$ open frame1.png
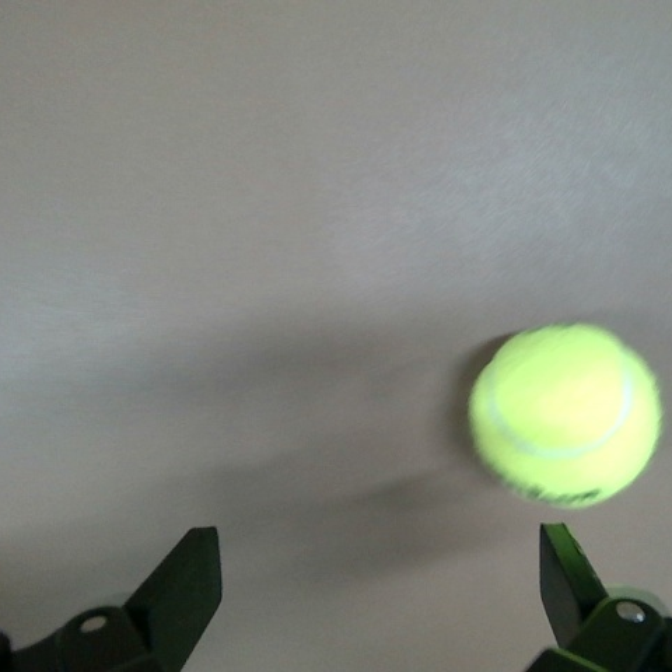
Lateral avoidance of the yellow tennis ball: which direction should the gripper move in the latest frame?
left
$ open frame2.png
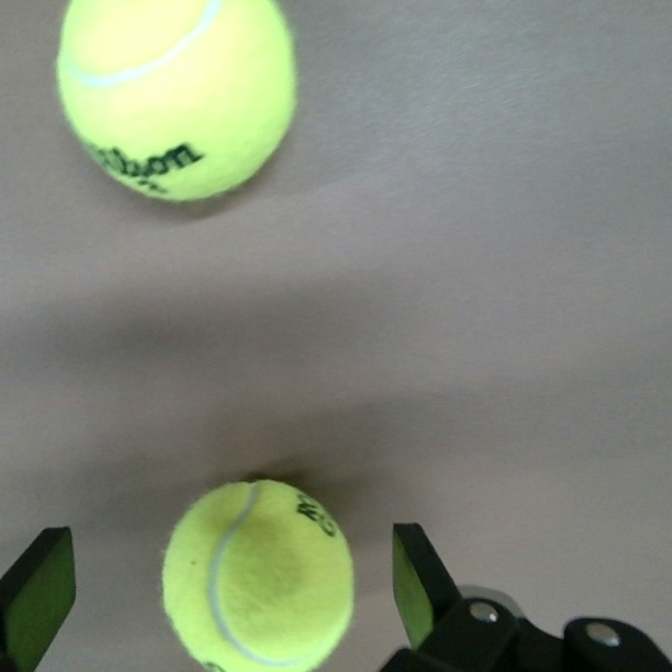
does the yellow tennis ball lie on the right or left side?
left
